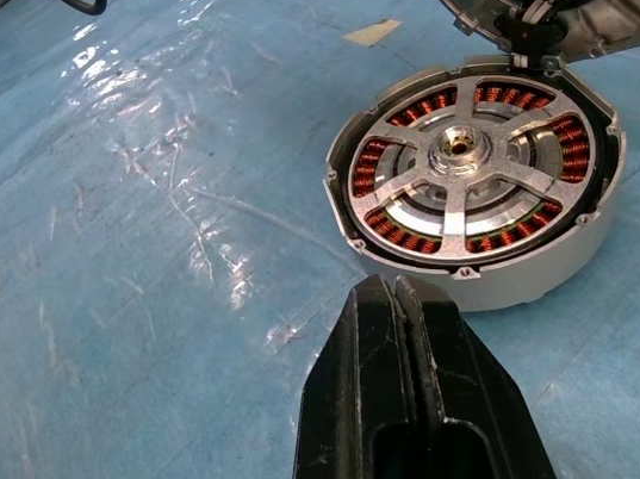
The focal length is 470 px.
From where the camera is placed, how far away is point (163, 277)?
0.696 ft

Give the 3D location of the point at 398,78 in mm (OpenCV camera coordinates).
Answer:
(39, -81, 235)

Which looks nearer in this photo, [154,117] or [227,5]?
[154,117]

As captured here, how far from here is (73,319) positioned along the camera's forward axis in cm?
21.5

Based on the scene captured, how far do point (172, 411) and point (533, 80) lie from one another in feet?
0.555

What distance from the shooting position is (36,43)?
1.509ft

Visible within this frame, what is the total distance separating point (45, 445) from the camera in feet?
0.584

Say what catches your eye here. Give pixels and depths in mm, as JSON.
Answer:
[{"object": "spoked rotor", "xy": [470, 173], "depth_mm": 143}]

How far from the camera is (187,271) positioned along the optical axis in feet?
0.688

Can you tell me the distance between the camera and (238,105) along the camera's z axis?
0.903 ft

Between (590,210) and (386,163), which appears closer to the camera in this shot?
(590,210)

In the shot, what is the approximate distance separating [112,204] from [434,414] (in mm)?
243

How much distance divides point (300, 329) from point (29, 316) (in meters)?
0.142

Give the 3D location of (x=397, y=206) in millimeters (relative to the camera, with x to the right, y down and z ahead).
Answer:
(25, -10, 150)

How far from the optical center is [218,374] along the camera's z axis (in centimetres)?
17.1

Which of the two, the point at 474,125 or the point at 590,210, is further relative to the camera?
the point at 474,125

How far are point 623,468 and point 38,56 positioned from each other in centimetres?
51.6

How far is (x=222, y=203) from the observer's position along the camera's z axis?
0.231 meters
